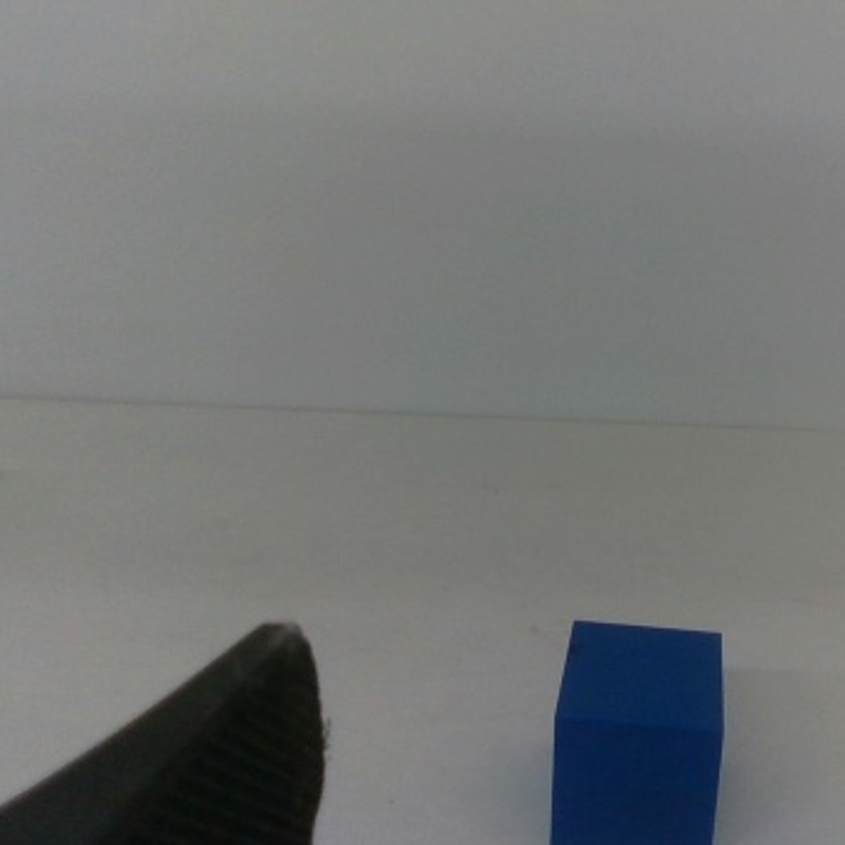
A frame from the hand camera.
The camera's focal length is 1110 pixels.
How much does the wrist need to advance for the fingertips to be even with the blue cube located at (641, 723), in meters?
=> 0.171 m.
